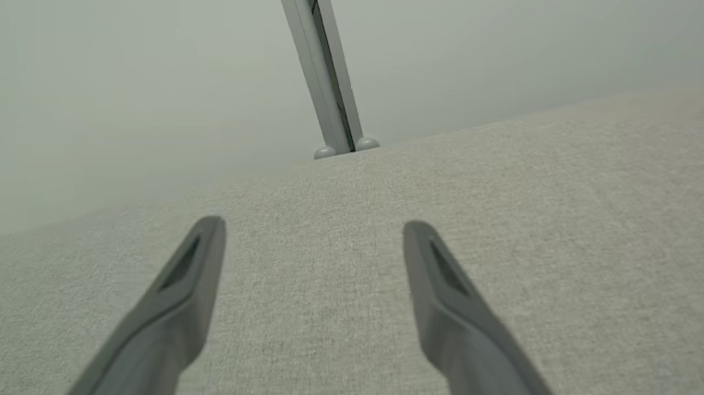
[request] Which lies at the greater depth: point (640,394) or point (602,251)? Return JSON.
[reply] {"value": "point (602,251)"}
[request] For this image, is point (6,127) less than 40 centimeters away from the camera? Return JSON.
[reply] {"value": false}
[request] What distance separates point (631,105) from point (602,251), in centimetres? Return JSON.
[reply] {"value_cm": 20.0}
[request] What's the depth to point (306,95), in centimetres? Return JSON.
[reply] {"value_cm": 69.1}
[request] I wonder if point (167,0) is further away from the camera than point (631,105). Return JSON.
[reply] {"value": true}
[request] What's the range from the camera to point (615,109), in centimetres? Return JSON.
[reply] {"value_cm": 38.5}
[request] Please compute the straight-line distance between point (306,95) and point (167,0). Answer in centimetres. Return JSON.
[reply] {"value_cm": 23.5}
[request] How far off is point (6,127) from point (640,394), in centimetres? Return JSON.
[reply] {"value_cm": 93.3}
